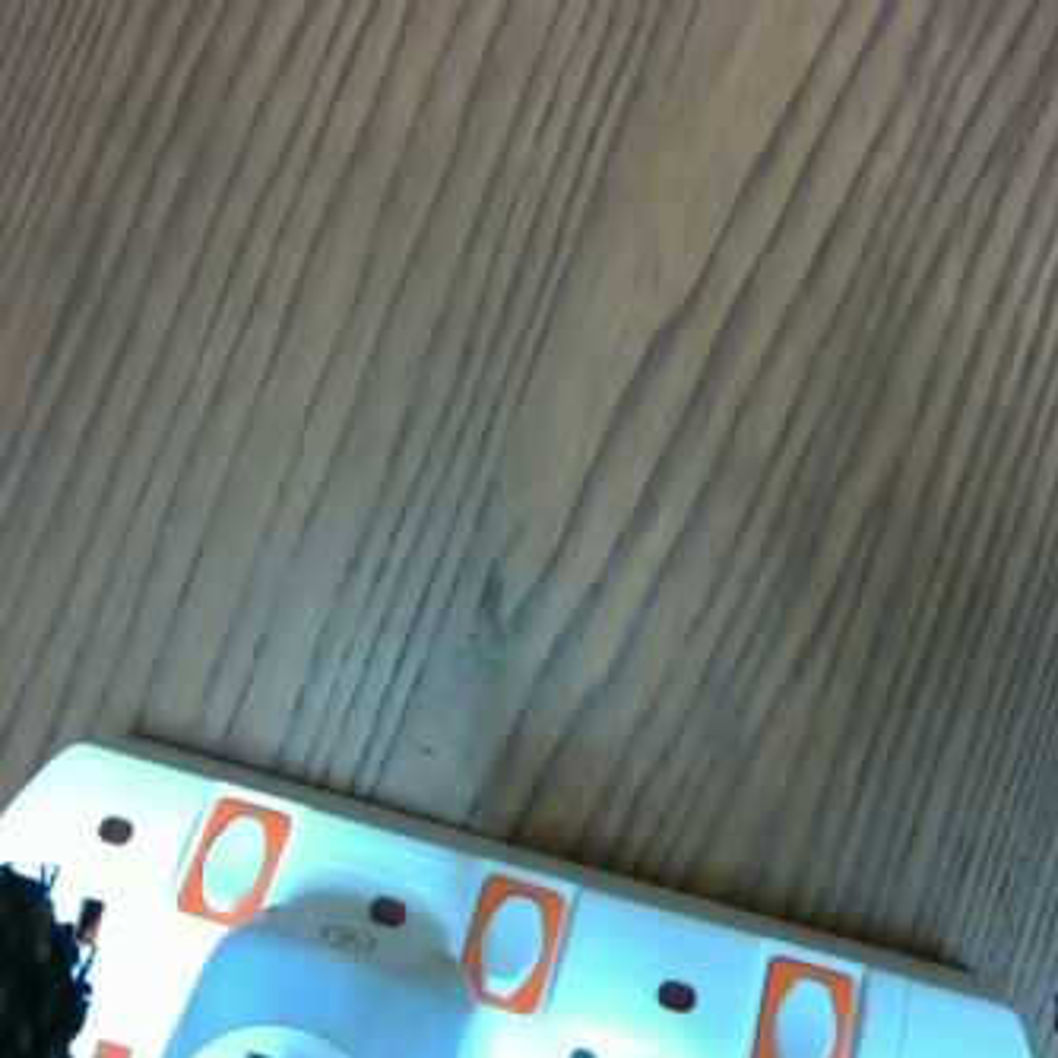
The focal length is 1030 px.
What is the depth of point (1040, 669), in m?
0.21
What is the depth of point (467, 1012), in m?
0.17
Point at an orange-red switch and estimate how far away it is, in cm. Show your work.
Location: (809, 993)
Edges: (762, 1018), (846, 1033)
Apparent size = sqrt((846 - 762)^2 + (1033 - 1018)^2) = 85 px
True size ≈ 1.5 cm
Depth = focal length * true size / apparent size = 1030 * 1.5 / 85 = 18.2 cm
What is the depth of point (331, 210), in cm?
22.9
